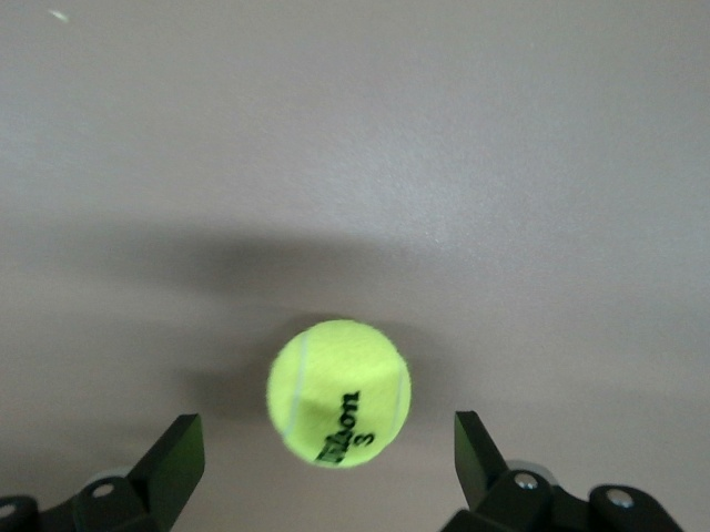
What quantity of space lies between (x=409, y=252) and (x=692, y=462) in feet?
0.683

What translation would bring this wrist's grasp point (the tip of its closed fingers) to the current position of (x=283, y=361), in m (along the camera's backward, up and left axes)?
(-0.039, 0.015, 0.024)

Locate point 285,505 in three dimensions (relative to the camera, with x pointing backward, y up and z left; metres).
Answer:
(-0.245, -0.137, 0.041)

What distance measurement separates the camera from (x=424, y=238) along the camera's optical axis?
233mm

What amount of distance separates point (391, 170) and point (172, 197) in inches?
4.61

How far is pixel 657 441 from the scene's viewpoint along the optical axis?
247mm

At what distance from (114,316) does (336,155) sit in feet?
0.489

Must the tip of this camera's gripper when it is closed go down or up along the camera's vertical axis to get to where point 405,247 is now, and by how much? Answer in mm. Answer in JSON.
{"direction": "up", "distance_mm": 71}

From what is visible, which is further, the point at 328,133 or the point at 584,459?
the point at 584,459

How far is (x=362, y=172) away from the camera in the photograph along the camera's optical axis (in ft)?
0.749

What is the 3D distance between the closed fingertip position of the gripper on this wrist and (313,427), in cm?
3.2

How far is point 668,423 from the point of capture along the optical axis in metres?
0.246

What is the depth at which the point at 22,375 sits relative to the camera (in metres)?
0.234

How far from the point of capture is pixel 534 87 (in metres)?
0.226

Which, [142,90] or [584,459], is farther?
[584,459]

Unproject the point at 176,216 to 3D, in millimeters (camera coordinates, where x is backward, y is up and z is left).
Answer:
(-229, 27, 97)

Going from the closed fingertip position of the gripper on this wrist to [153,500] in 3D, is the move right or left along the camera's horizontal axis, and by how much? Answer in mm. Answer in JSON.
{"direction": "left", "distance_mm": 44}

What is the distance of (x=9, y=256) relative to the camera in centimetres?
22.8

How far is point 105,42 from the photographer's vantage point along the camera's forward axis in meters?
0.219

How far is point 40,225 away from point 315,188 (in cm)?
14.8

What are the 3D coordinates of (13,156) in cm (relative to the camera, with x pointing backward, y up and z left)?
(-22.3, 5.8, 18.1)

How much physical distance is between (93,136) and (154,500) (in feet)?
0.624

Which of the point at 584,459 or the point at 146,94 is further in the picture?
the point at 584,459

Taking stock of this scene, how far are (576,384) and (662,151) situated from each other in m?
0.137

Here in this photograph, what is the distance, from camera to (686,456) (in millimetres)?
249
